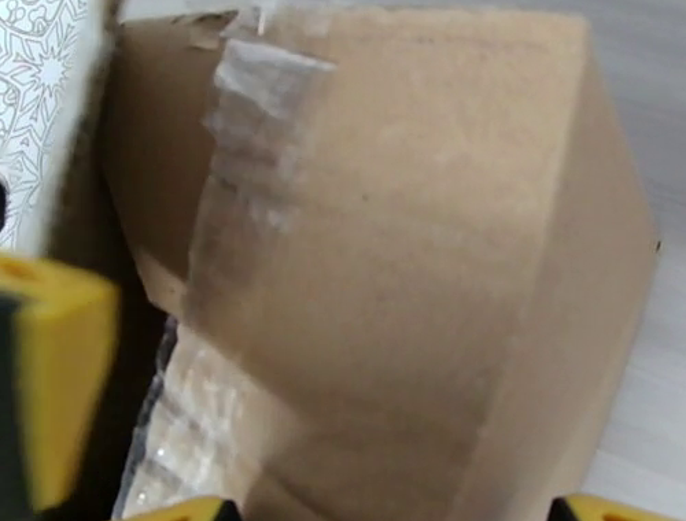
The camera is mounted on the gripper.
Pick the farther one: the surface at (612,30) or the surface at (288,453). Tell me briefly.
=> the surface at (612,30)
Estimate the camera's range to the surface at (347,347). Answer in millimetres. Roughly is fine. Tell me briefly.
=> It's about 88 mm away.
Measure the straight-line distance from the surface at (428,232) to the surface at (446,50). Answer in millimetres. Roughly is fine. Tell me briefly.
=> Looks like 27 mm.
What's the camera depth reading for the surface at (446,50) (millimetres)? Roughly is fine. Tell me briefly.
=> Looks like 80 mm.
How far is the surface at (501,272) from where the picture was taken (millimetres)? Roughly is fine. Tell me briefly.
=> 73 mm, roughly.
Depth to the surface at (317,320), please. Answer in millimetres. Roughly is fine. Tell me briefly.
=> The camera is 92 mm from the surface at (317,320).
